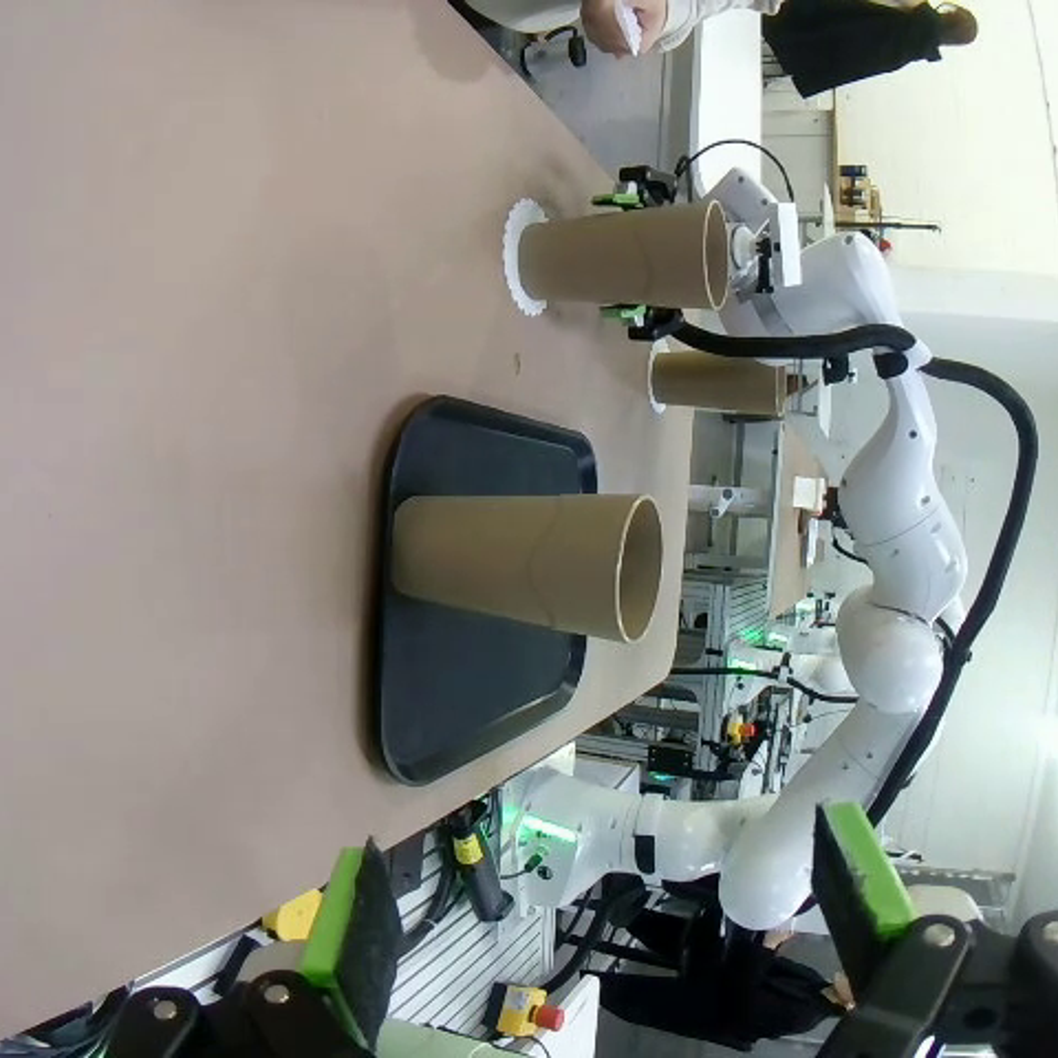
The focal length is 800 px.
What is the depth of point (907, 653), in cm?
68.6
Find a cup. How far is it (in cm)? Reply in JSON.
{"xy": [571, 563], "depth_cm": 42.7}
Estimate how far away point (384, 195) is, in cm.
44.3
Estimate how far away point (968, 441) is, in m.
4.099
